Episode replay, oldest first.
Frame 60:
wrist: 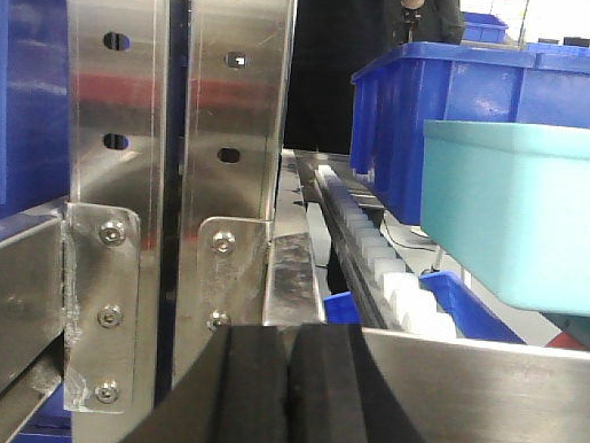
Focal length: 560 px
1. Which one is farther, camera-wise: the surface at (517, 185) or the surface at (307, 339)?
the surface at (517, 185)
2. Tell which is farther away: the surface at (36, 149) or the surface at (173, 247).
the surface at (36, 149)
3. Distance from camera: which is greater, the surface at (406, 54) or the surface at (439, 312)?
the surface at (406, 54)
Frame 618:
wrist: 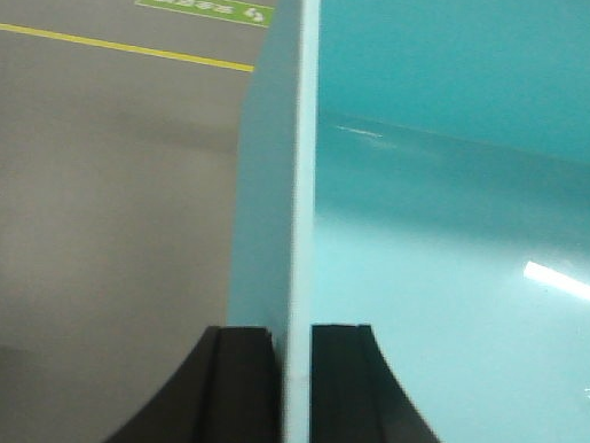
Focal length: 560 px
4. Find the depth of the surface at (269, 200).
16.4 cm
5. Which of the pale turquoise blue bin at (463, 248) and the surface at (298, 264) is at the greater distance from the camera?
the pale turquoise blue bin at (463, 248)
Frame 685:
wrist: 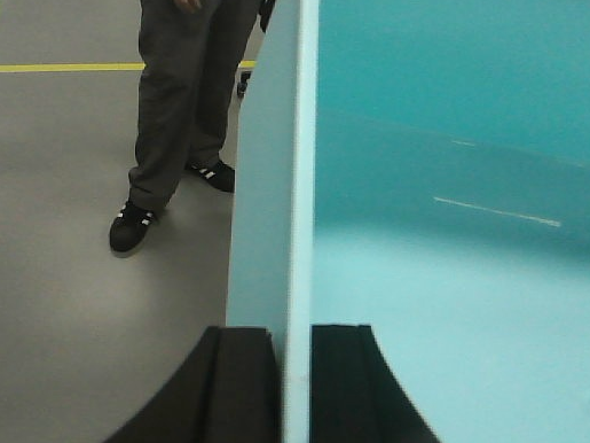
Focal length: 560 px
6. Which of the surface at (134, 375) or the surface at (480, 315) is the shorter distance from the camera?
the surface at (480, 315)
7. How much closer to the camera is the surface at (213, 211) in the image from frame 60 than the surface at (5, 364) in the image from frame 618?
94.7 cm
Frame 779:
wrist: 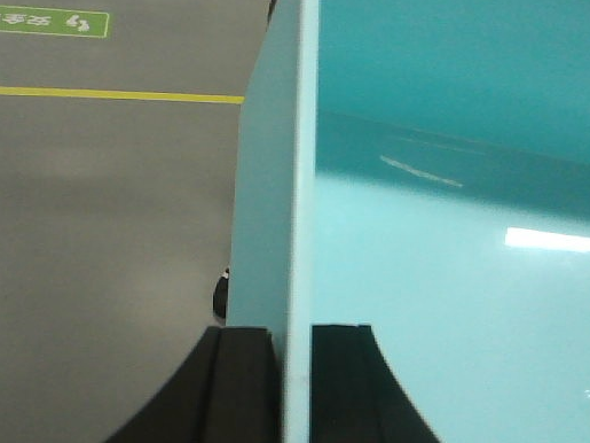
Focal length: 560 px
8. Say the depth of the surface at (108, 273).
152.0 cm
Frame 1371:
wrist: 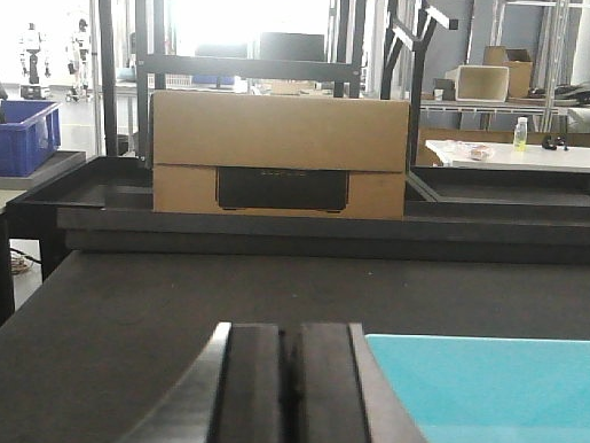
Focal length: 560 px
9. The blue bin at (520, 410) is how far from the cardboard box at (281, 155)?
56.4 cm
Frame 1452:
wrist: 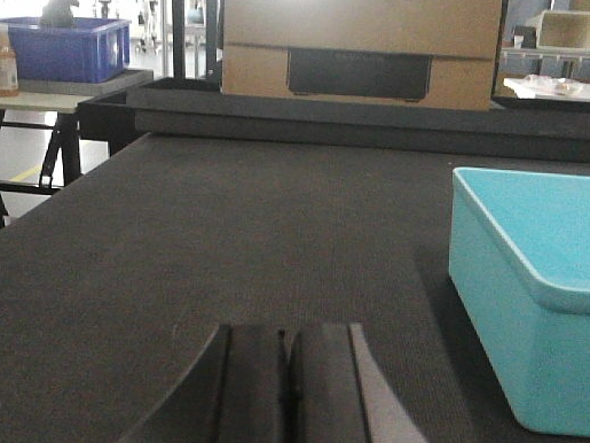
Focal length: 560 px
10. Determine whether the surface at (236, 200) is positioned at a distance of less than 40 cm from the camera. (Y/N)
N
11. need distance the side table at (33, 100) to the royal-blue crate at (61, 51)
16.4 cm
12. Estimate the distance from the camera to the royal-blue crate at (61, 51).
139.0 cm
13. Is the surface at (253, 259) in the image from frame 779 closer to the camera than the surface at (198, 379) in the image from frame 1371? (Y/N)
N
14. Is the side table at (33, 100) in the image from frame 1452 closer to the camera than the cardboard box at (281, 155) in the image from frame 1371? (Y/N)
N
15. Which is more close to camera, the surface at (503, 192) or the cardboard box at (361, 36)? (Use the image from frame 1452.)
the surface at (503, 192)
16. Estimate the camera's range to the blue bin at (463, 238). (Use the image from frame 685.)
25.1 cm
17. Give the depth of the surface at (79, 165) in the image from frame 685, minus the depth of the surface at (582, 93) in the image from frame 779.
157.2 cm
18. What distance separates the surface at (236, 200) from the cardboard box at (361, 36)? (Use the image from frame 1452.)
40.9 cm
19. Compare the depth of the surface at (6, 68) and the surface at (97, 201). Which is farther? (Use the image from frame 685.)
the surface at (6, 68)
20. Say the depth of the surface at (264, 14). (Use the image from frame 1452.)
91.9 cm
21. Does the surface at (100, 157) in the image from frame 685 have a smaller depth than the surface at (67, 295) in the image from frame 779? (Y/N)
N
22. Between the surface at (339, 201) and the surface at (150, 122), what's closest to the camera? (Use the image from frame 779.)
the surface at (339, 201)
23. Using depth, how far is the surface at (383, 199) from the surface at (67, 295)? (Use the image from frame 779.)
136.5 cm
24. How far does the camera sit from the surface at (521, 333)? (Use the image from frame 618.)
23.6 cm
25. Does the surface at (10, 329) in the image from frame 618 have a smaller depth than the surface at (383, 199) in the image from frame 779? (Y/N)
N
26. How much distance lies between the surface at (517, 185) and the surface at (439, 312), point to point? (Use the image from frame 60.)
8.8 cm
